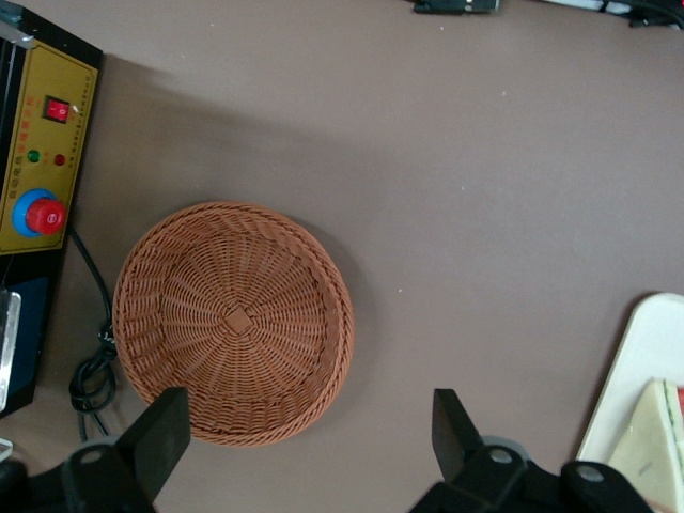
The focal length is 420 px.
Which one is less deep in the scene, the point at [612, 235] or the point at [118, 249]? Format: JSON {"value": "point at [612, 235]"}
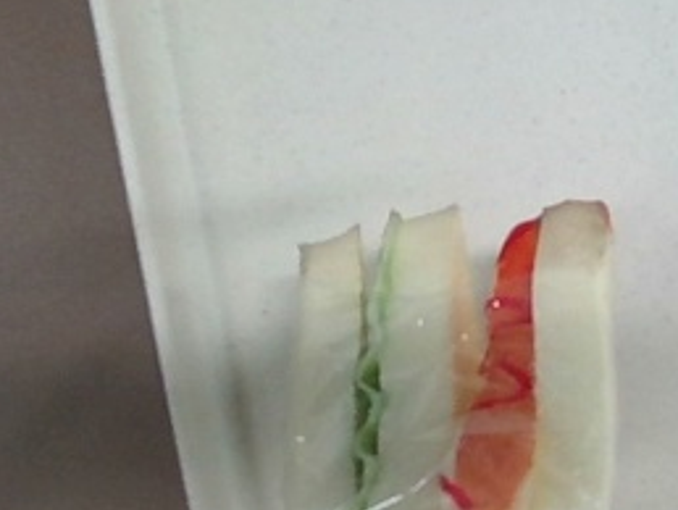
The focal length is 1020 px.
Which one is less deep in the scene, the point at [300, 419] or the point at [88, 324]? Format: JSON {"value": "point at [300, 419]"}
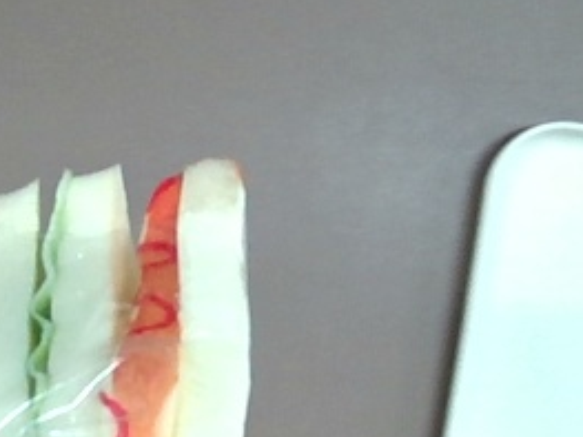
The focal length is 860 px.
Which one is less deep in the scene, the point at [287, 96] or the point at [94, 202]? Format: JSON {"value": "point at [94, 202]"}
